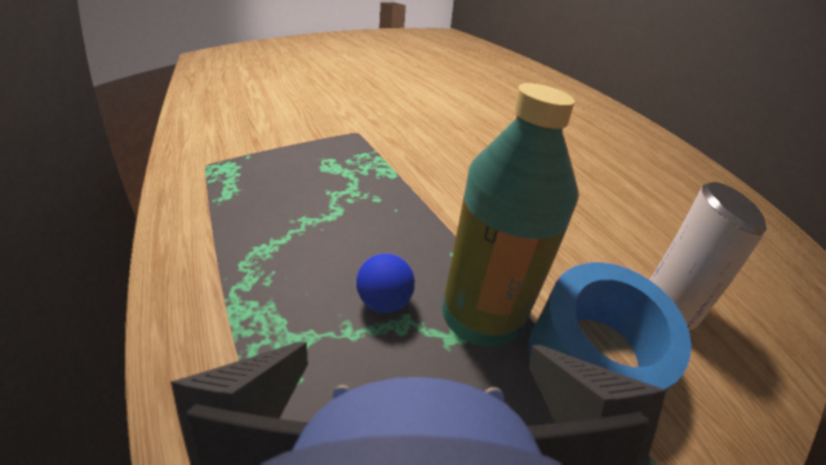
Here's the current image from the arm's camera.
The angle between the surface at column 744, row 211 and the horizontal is 0 degrees.
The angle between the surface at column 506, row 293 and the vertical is 0 degrees.
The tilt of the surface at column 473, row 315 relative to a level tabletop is 90 degrees.
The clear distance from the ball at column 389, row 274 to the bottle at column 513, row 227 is 2 cm.
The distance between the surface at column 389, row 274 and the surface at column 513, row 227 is 10 cm.
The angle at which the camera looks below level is 40 degrees.
